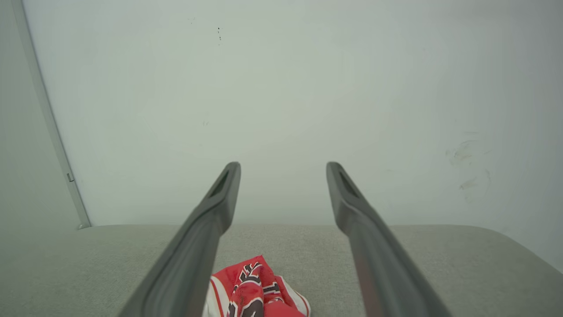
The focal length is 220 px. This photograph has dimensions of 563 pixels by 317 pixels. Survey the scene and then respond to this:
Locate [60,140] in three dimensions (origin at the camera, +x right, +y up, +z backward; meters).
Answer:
(-0.881, 0.065, -0.815)

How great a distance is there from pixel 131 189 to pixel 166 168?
0.191 metres

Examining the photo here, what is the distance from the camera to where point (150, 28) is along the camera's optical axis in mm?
653

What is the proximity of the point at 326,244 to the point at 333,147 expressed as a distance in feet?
0.990

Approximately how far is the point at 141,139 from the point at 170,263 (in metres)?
0.831

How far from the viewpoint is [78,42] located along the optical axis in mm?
706

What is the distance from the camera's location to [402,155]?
60.2 cm

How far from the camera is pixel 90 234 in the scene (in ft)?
1.839

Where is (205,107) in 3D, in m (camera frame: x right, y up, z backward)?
(-0.241, 0.157, -0.678)

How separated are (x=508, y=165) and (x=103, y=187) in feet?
4.475

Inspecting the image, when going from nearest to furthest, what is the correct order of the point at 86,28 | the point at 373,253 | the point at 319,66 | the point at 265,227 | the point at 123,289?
1. the point at 373,253
2. the point at 123,289
3. the point at 265,227
4. the point at 319,66
5. the point at 86,28

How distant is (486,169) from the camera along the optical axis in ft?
1.872

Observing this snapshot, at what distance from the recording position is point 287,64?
604 mm

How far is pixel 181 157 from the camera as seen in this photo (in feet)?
2.404

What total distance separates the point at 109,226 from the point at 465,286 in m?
0.827

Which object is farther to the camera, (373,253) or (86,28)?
(86,28)

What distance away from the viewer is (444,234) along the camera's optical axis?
1.388ft

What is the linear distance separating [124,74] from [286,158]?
61.7 cm

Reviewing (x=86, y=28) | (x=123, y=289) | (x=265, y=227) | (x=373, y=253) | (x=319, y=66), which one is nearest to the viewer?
(x=373, y=253)

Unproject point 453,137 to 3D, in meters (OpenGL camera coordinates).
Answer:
(0.468, 0.053, -0.569)

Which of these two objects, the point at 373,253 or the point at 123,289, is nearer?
the point at 373,253

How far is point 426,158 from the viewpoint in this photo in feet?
1.945

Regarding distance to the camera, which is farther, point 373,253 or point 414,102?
point 414,102
